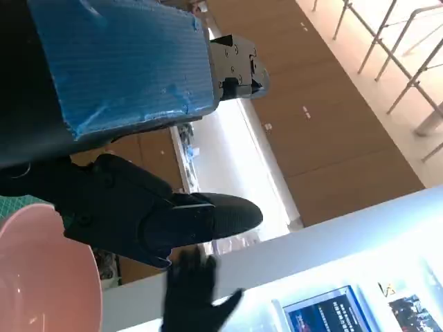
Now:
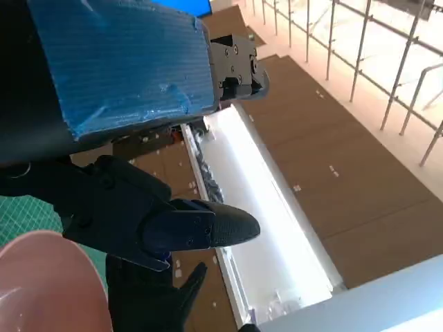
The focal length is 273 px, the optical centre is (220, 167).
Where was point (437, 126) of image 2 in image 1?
[411, 75]
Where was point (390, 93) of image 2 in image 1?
[375, 33]
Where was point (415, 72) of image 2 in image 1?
[405, 12]
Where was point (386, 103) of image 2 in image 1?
[369, 45]
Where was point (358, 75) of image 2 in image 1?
[347, 9]
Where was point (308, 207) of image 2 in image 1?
[277, 147]
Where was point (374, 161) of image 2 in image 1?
[346, 106]
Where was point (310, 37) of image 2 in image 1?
out of view
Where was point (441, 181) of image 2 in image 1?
[402, 130]
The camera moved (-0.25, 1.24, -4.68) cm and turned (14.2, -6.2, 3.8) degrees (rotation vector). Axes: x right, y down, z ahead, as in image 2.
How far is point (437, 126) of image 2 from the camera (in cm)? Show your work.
Same point in image 1: (411, 75)
Lens distortion: small
Corrected for the turn = (411, 75) rotated by (-14.2, 6.2, -3.8) degrees = (441, 128)
Parallax in x = 441 − 437 = 4 px, too small to triangulate
Estimated depth ≈ 222.9 cm
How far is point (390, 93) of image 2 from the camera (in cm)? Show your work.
Same point in image 1: (375, 33)
Lens distortion: small
Corrected for the turn = (375, 33) rotated by (-14.2, 6.2, -3.8) degrees = (393, 93)
Parallax in x = 393 − 390 = 3 px, too small to triangulate
Estimated depth ≈ 258.2 cm
